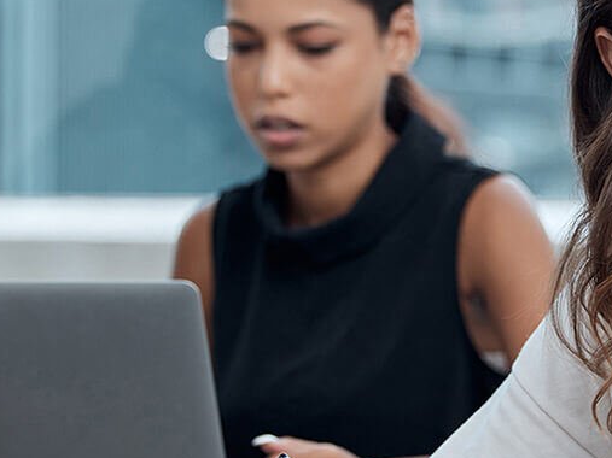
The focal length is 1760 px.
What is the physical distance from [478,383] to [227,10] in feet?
2.27

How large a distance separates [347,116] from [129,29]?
5.13 feet

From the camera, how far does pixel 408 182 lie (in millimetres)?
2556

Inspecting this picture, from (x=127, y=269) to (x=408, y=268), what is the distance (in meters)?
1.25

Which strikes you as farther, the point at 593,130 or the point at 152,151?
the point at 152,151

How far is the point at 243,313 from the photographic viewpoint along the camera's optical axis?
2.61 metres

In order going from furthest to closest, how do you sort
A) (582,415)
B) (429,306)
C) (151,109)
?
(151,109) → (429,306) → (582,415)

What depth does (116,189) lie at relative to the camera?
13.6ft

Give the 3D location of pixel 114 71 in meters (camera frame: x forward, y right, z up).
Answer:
(4.11, -0.43, 0.36)

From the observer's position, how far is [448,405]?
2470 mm

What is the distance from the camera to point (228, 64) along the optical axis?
272 centimetres

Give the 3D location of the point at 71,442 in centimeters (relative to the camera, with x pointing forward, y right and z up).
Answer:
(186, -24, -22)

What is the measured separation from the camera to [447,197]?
253 centimetres

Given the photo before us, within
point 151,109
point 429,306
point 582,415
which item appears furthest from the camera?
point 151,109

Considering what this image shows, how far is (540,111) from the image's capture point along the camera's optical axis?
3811 mm

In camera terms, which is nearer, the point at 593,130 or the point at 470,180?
the point at 593,130

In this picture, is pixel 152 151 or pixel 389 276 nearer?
pixel 389 276

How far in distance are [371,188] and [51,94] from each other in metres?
1.76

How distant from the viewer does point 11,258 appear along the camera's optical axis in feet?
12.4

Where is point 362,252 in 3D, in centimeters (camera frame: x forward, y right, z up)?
(255, 8, -3)

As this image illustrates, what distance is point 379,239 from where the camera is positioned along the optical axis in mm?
2541

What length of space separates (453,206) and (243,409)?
413mm

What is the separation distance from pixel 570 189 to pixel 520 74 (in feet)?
0.91
